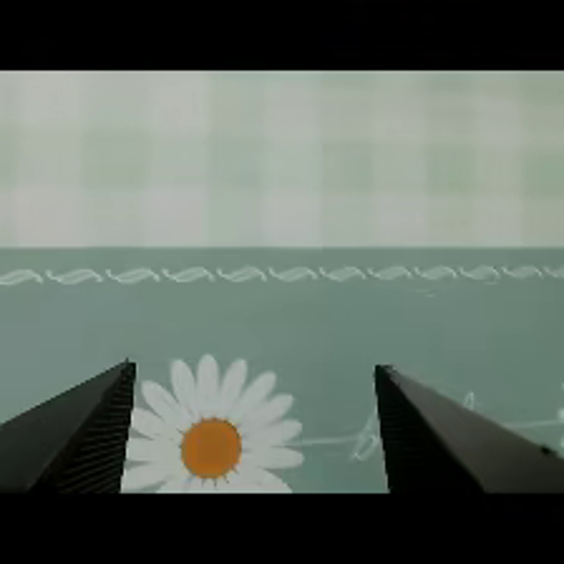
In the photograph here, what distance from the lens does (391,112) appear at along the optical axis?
16.75 inches

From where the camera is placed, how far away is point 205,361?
37.9 centimetres

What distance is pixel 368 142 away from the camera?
41.9cm

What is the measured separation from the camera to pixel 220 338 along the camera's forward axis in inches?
15.08

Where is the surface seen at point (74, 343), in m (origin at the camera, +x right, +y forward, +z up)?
(-0.113, 0.362, -0.031)

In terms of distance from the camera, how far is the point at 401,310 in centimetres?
41.5

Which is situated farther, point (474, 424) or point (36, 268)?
point (36, 268)

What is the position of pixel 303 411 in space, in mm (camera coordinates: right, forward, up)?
(26, 391, -78)

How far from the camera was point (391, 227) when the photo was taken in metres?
0.418

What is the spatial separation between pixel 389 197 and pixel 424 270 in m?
0.056

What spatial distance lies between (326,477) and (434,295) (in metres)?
0.144

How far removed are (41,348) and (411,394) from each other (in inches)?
11.75

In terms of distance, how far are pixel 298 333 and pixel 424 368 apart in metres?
0.093

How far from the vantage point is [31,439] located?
0.085 meters

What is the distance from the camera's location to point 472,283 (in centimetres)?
43.0

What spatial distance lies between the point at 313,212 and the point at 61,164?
0.163m

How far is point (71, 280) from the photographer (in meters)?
0.365

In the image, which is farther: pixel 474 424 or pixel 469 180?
pixel 469 180

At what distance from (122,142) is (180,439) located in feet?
0.619

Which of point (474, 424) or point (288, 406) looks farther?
point (288, 406)

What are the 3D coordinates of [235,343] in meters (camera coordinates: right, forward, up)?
(-0.017, 0.385, -0.033)
